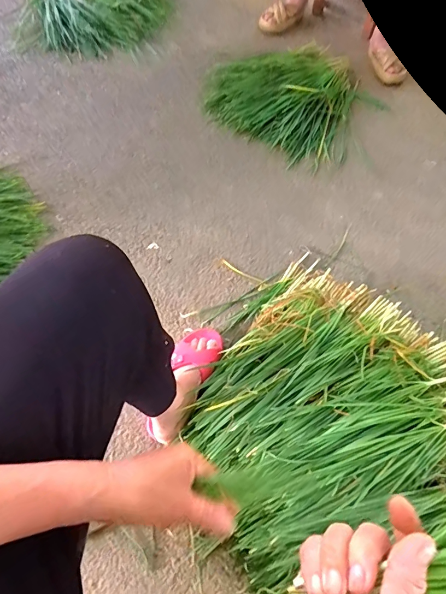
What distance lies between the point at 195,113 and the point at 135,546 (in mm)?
1325

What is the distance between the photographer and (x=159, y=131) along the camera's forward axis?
1.409m

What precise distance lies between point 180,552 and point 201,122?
127.8cm

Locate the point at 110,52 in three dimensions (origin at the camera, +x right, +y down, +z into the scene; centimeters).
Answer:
(-52.0, -113.0, 182.1)

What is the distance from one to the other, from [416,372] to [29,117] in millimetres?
1892

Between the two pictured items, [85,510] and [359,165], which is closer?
[85,510]

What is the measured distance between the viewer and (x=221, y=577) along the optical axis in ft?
2.170

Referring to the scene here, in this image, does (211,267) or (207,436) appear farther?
(211,267)

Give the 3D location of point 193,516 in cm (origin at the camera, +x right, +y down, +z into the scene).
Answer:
(-2.5, 18.3, 32.8)

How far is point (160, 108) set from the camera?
1.490 meters

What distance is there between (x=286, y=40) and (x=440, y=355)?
161.6 cm

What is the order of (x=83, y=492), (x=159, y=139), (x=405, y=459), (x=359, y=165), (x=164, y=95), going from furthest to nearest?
(x=164, y=95) > (x=159, y=139) > (x=359, y=165) > (x=405, y=459) > (x=83, y=492)

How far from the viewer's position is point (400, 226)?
3.572 ft

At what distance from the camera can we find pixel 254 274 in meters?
0.998

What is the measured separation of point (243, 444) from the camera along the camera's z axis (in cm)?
66.5

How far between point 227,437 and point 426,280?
669 mm

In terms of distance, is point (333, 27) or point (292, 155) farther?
point (333, 27)

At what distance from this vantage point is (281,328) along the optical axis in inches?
30.69

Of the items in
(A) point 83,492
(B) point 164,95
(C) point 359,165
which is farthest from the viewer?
(B) point 164,95

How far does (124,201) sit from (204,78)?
66.4 cm

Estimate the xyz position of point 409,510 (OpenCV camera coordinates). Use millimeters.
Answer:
(125, 144, 265)

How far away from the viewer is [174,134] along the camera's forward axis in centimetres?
138.4

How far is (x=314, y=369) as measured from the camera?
0.711m
